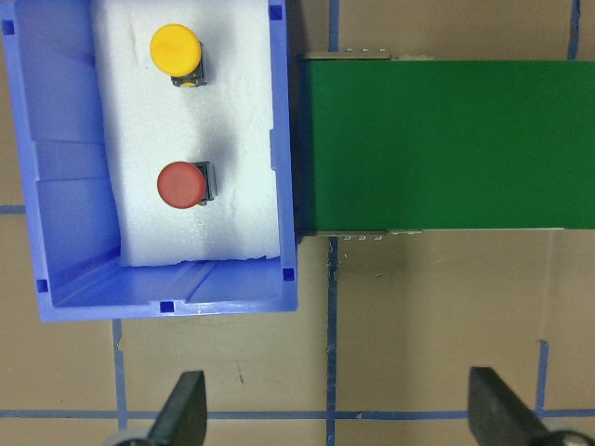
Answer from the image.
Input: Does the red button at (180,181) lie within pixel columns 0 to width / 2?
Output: yes
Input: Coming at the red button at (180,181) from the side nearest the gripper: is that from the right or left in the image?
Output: right
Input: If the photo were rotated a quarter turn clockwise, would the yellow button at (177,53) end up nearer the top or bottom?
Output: top
